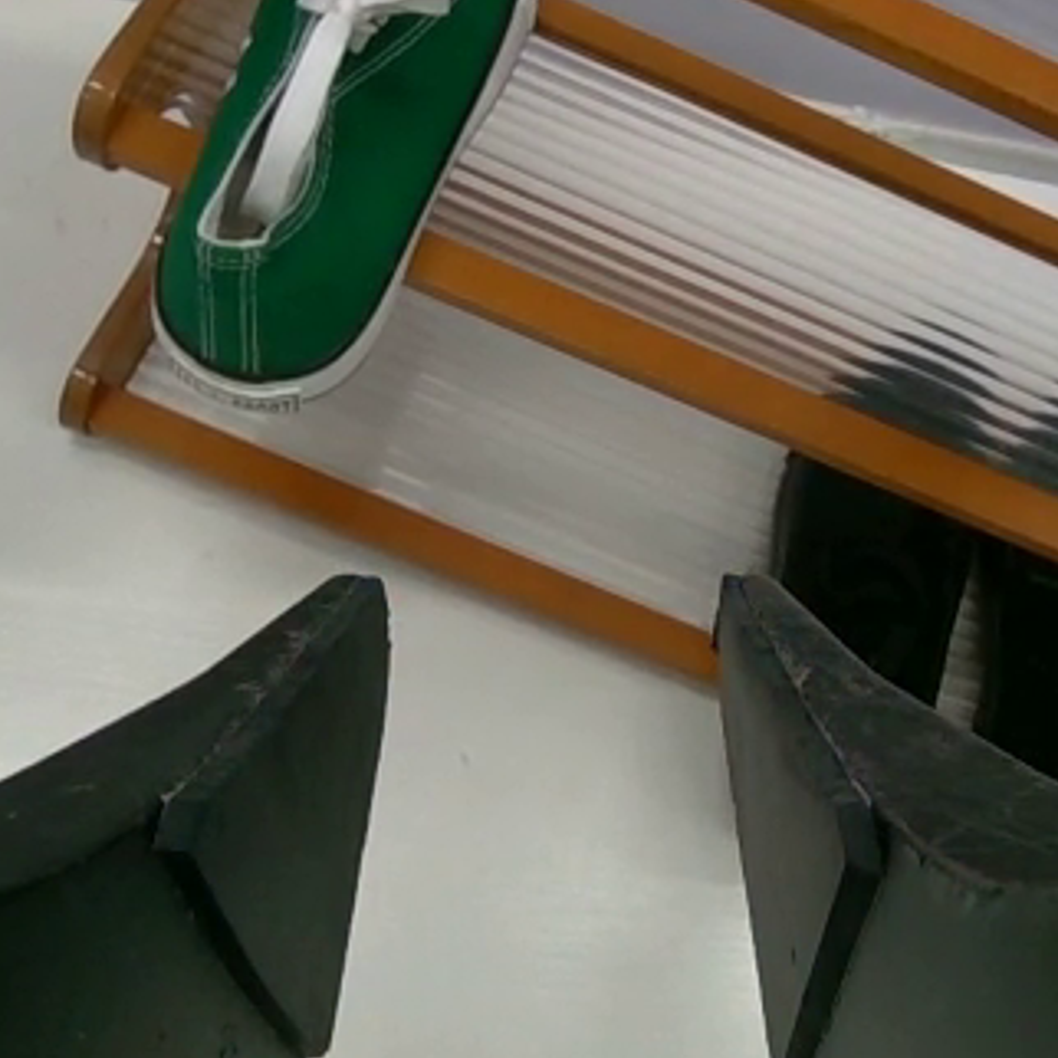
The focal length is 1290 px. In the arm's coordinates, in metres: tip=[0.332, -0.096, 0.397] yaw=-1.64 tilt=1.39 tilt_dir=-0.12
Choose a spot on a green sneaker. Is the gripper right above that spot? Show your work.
Green sneaker: at (376, 106)
Where the gripper would land: (326, 974)
Error right in the picture ≈ -0.021 m (measured in the arm's xy plane; from this camera angle, the point appears right of the landing spot)
Error up in the picture ≈ 0.228 m
Picture right, in the arm's axes = (cos(yaw), sin(yaw)) = (cos(-1.64), sin(-1.64)) = (-0.069, -0.998)
Picture up, in the arm's axes = (-sin(yaw), cos(yaw)) = (0.998, -0.069)
Move = error right × picture right + error up × picture up = -0.021 × (-0.069, -0.998) + 0.228 × (0.998, -0.069) = (0.229, 0.005) m
Target = tip + move = (0.332, -0.096) + (0.229, 0.005) = (0.561, -0.091) m
Length of the move = √(0.229² + 0.005²) = 0.229 m
Lined up (within 0.02 m)? 0.229 ≥ 0.02, so no
